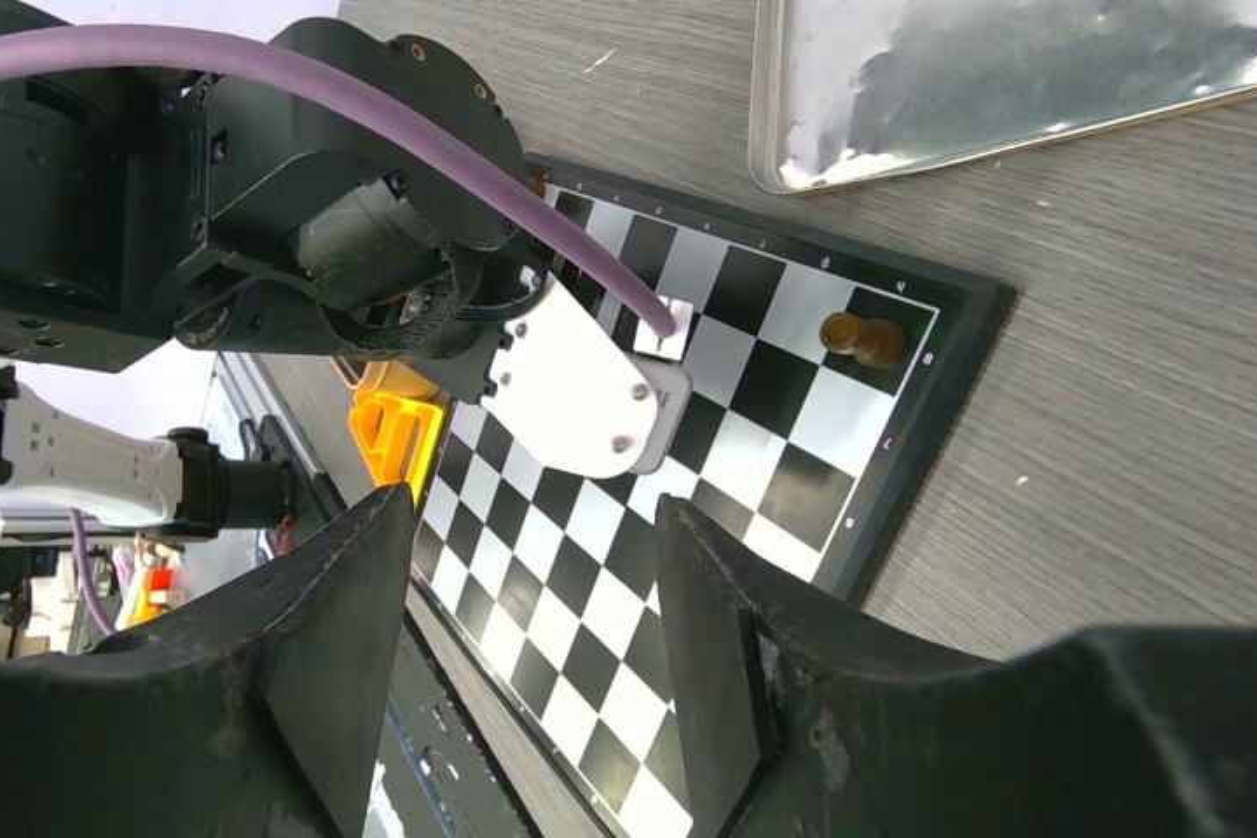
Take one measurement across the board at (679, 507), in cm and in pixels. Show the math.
Actual size ≈ 28.0 cm
Edges: (581, 797), (777, 221)
Size in the image = √((777 − 581)² + (797 − 221)²) = 608 px
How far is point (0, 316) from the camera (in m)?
0.18
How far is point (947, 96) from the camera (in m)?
0.27
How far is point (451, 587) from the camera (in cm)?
46.4
